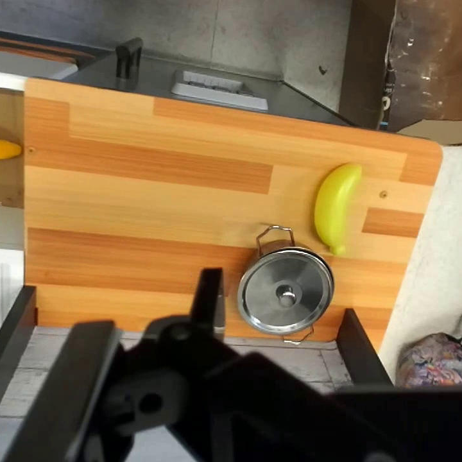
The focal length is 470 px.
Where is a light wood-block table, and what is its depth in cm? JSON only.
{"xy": [145, 212], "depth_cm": 45.9}
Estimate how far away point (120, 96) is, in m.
0.41
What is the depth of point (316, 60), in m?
0.99
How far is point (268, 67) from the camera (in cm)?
99.0
